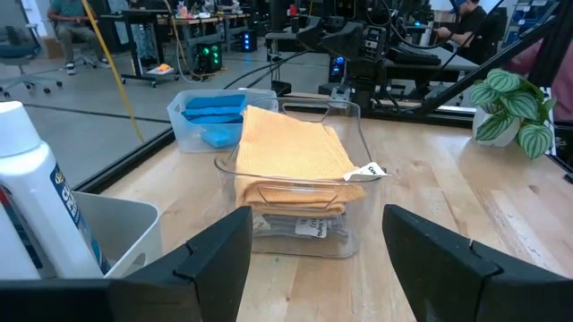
What's the approach-axis offset to the white tag located at (311, 226) from the fingertips in inches? Roughly is fine.
~6 inches
From the gripper's perspective, how far above or below its aim is the white tag located at (311, 226) in inches? Roughly is fine.
down: 4 inches
